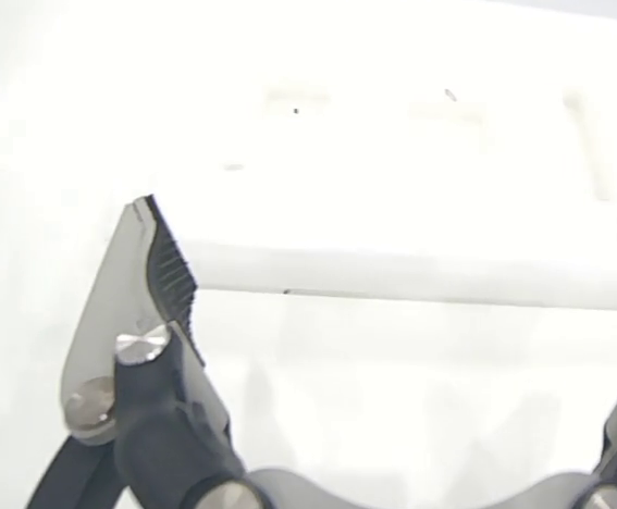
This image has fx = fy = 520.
**Estimate the distance between the camera and the spot at <247, 252>.**
239 millimetres

**How far does the camera sit from the spot at <306, 125>?**
272 millimetres

**If I drew a straight line from the spot at <568, 284> to the spot at <428, 379>, how long would it be?**
79 millimetres

